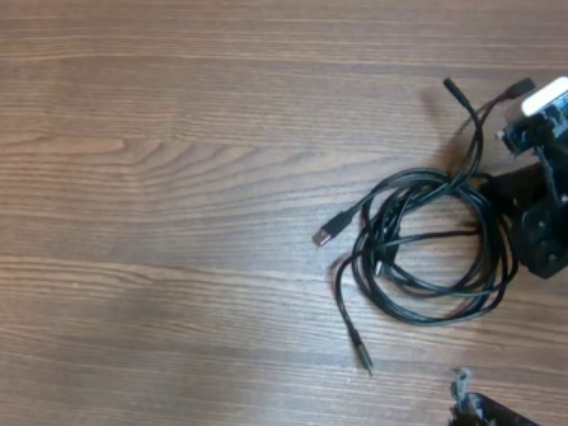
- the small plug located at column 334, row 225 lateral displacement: 11.0 centimeters right.
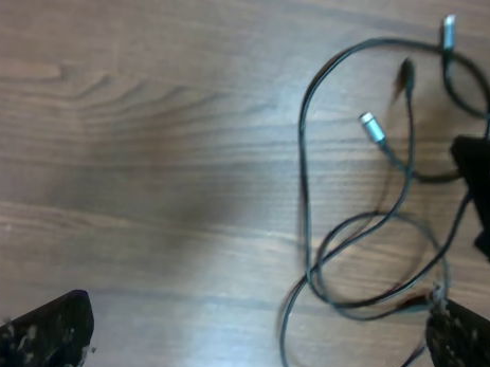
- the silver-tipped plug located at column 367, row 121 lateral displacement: 9.7 centimeters right.
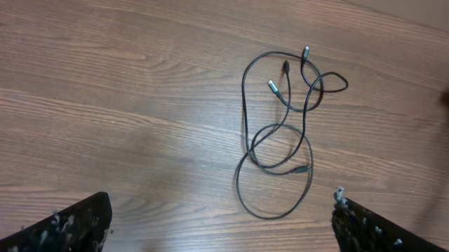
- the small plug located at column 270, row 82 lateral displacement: 10.0 centimeters right.
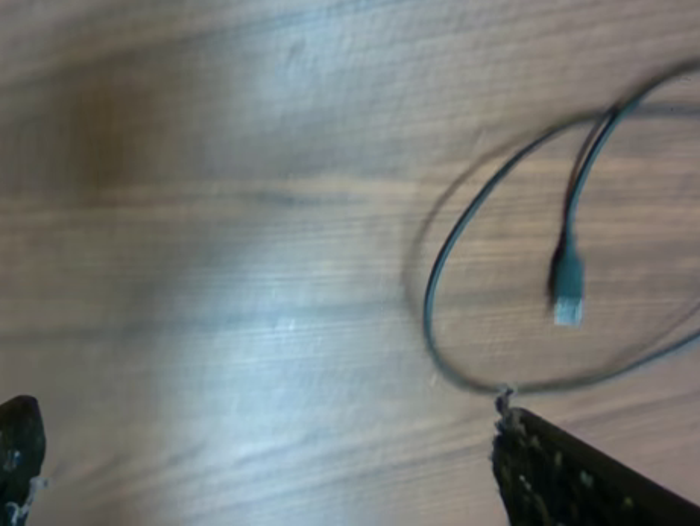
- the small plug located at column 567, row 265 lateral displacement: 16.1 centimeters right.
